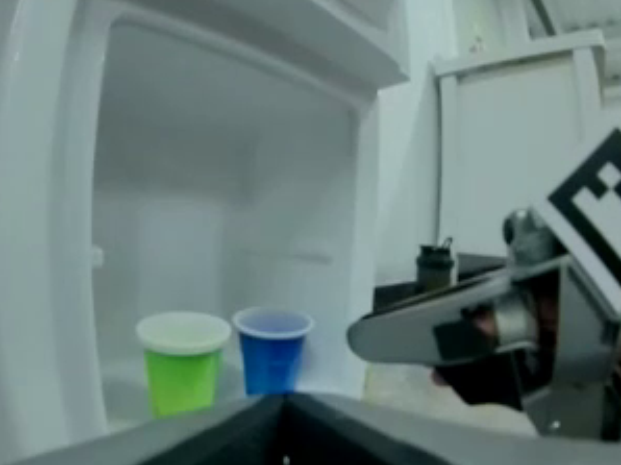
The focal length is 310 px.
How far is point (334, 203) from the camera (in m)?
0.316
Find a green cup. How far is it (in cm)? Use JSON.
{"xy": [182, 363], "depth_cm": 21.6}
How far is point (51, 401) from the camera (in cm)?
11.8
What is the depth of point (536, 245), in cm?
14.1
